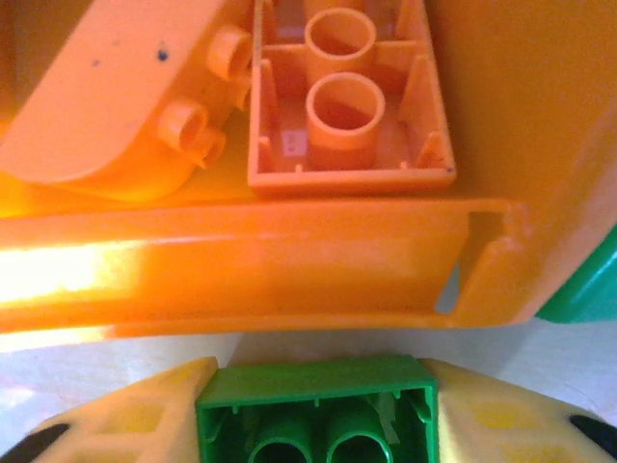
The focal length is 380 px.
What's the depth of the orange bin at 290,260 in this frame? about 2.3 in
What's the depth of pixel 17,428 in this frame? about 3.8 in
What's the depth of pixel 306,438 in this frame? about 2.8 in
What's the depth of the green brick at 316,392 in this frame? about 2.6 in
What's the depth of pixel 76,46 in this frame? about 2.5 in
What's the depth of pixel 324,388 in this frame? about 2.7 in
